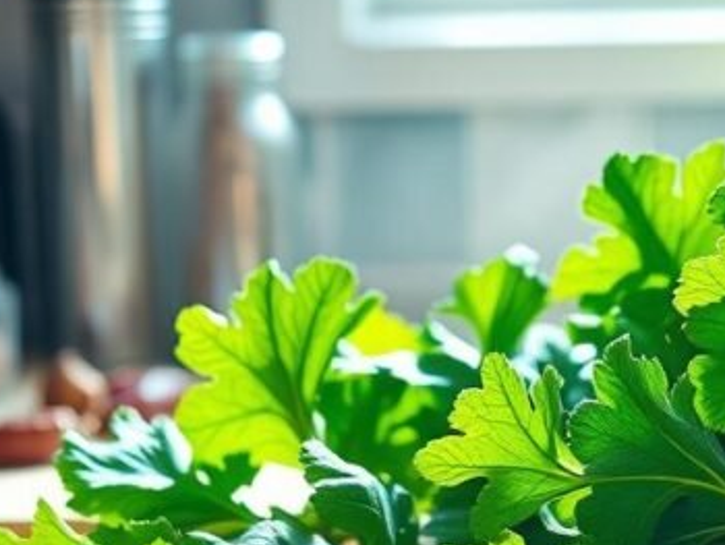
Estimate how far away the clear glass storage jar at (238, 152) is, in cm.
156.2
